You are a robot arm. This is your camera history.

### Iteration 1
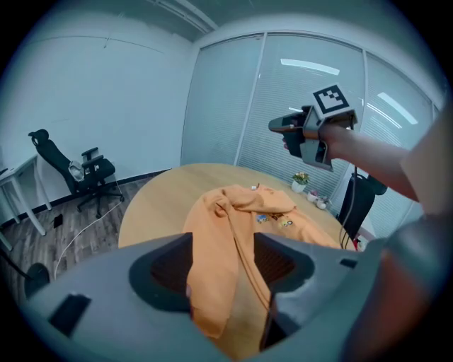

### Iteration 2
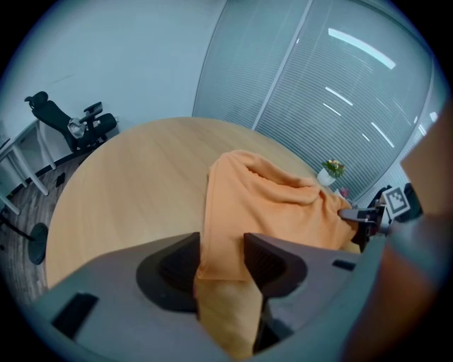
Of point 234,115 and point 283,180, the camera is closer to point 283,180.
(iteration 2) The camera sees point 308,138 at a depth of 672 millimetres.
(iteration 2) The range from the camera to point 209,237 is 108 millimetres.
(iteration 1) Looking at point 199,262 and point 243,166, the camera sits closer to point 199,262.
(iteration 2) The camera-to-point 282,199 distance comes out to 152 millimetres.
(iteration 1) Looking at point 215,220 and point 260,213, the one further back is point 260,213.
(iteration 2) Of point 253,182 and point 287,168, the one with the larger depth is point 287,168.
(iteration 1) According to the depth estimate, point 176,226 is 243 millimetres from the camera.
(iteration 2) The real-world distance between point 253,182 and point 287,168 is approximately 328 millimetres.
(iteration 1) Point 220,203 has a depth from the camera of 304 millimetres.
